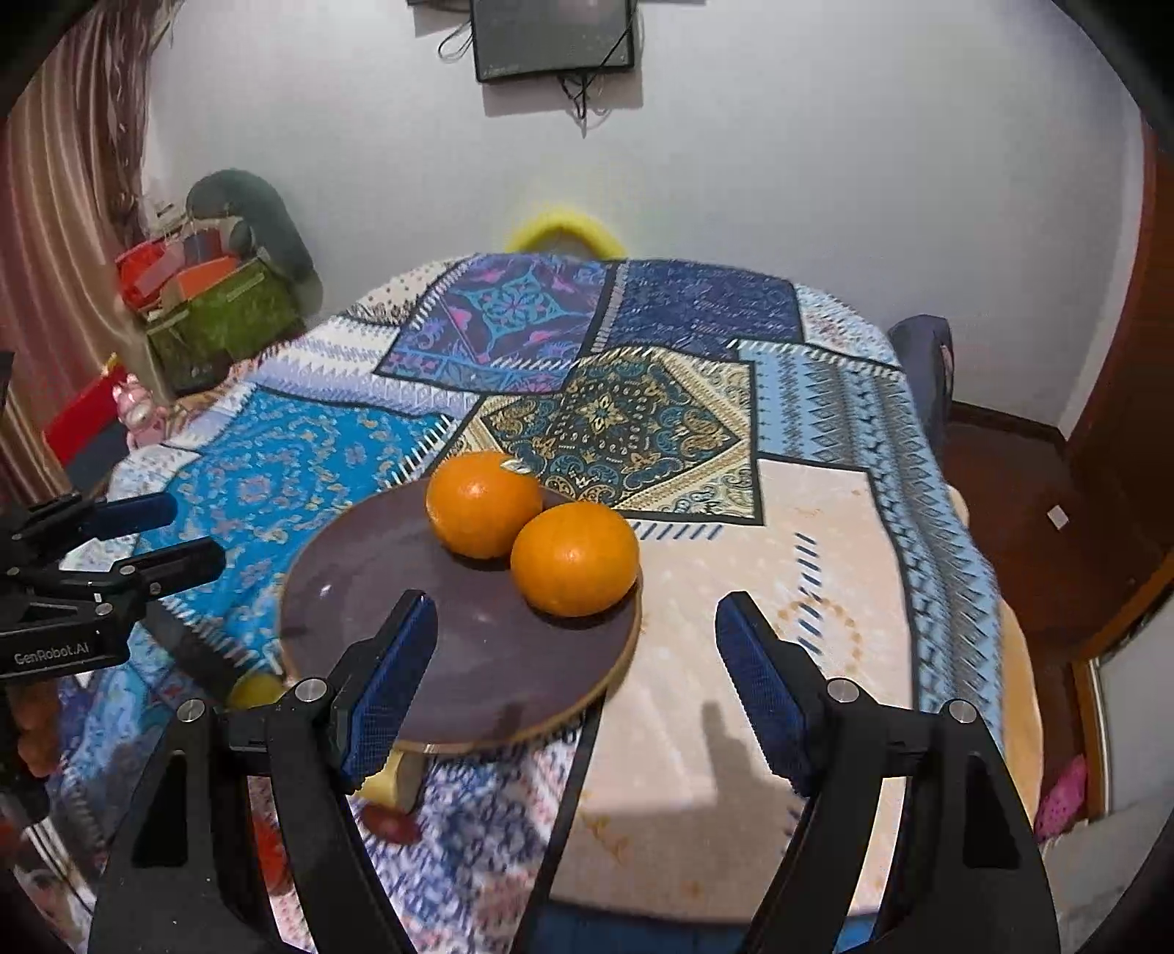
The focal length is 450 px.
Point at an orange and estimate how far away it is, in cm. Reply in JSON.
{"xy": [577, 558], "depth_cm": 20.6}
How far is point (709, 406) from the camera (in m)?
0.352
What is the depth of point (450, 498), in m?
0.240
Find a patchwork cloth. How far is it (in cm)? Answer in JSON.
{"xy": [731, 409], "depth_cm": 34.9}
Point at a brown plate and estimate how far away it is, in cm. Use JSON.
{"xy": [511, 671], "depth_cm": 20.1}
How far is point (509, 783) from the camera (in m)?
0.166
